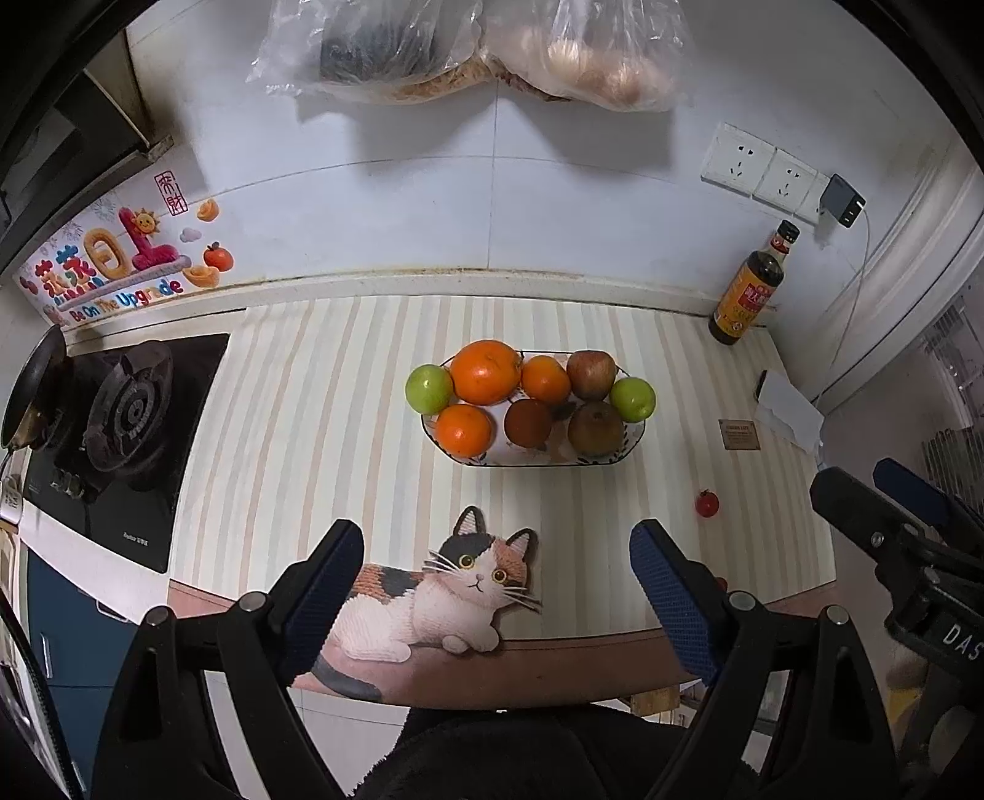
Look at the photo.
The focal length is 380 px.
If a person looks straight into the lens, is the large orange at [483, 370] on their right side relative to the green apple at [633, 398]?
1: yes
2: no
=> 1
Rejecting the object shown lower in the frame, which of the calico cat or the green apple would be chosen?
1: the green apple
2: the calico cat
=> 1
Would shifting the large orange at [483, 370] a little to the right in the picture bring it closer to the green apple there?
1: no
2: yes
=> 2
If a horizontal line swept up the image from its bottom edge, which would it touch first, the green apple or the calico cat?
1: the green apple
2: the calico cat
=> 2
